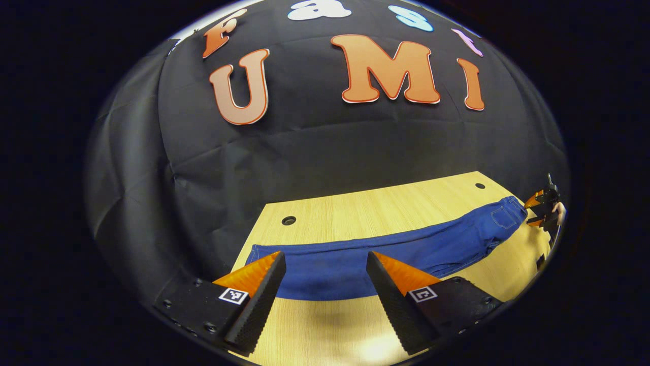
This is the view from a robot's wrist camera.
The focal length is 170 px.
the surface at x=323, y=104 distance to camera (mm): 465
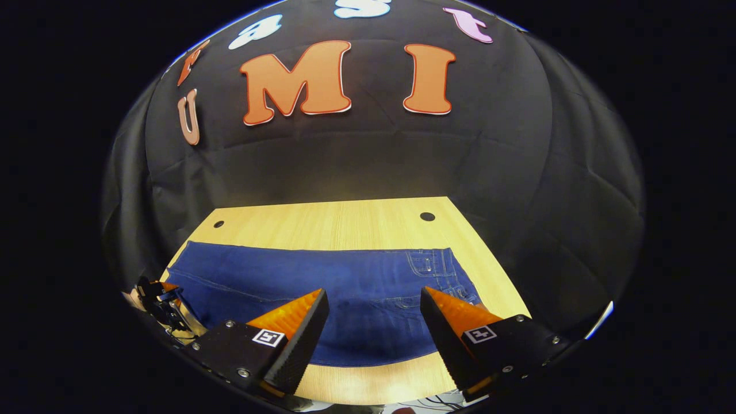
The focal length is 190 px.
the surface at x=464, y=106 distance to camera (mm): 456
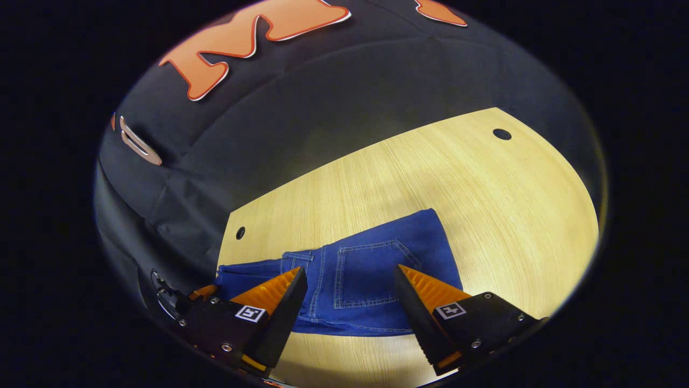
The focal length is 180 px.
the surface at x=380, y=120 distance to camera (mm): 373
